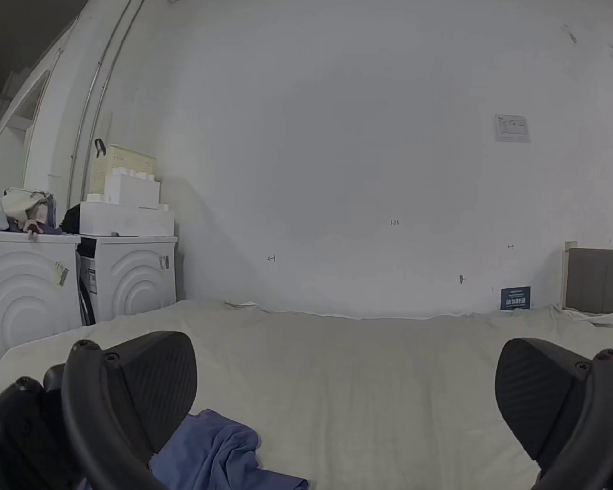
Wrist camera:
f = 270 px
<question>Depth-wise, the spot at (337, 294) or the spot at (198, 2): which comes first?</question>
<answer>the spot at (337, 294)</answer>
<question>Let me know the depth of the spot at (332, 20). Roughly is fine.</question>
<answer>1.3 metres</answer>
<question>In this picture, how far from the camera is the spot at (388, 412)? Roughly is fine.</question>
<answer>0.5 metres</answer>
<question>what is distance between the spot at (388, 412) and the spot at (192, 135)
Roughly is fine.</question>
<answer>1.8 metres</answer>
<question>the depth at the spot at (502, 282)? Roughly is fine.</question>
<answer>1.1 metres</answer>
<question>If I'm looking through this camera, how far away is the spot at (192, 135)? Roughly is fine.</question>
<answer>1.6 metres</answer>
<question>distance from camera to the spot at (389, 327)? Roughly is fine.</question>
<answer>1.1 metres</answer>
